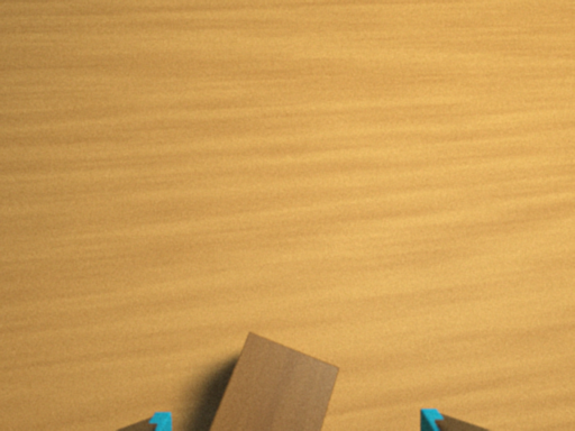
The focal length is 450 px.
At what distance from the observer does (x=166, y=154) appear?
0.222 metres

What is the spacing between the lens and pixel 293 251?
8.13 inches

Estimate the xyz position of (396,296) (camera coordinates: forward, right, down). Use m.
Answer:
(0.203, 0.049, 0.036)

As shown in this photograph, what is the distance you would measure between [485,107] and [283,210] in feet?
0.451

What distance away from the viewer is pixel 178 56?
0.822 feet

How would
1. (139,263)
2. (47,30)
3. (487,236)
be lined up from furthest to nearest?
(47,30)
(487,236)
(139,263)

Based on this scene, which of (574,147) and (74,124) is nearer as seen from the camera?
(74,124)

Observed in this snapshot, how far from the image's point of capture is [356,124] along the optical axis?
0.800 feet

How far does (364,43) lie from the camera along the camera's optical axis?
0.892ft

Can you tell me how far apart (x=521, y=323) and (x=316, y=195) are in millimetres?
110

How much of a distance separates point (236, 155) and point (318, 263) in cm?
6.8

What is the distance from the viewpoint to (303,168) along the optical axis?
22.7cm

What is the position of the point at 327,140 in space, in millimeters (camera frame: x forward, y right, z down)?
(237, 21, -39)

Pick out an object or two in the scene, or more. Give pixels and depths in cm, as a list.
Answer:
- block [275,390]: 14.8 cm

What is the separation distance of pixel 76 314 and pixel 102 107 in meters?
0.106

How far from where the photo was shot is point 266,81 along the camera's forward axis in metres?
0.250

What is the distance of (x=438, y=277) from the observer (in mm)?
209

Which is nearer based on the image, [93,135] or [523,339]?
[523,339]
